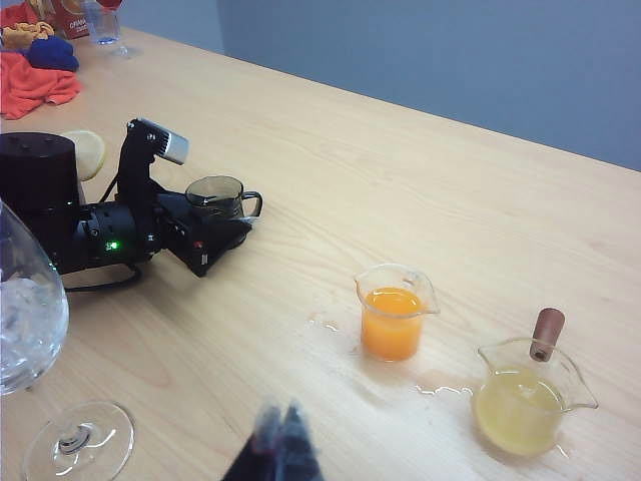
What's the z-distance of the measuring cup at (214, 196) from the camera?
=> The depth is 454 mm.
Distance from camera to the surface at (608, 144): does it exceed 2000 mm?
=> no
please estimate depth for the surface at (65, 253)
=> 370 mm or so.
What's the straight distance from the surface at (172, 149) over to the measuring cup at (214, 196)?
=> Somewhere around 75 mm.
What's the camera depth reading for the surface at (417, 274)?
=> 452 mm from the camera.
Is the surface at (172, 149) farther from the camera than the surface at (540, 372), or is it the other way around?
=> The surface at (172, 149), it's more distant.
What is the depth value of the surface at (124, 364)?
=> Looks like 379 mm.
